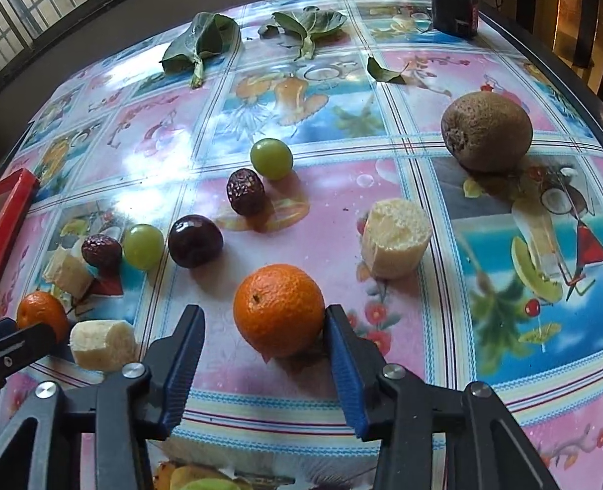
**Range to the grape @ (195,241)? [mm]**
~142 millimetres

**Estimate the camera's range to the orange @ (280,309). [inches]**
~3.9 inches

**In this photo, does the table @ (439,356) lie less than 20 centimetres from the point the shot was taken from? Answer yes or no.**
yes

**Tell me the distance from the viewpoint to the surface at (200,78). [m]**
~0.267 metres

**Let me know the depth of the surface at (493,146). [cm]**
~13.0 centimetres

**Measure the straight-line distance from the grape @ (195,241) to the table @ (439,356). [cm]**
~12.3 centimetres

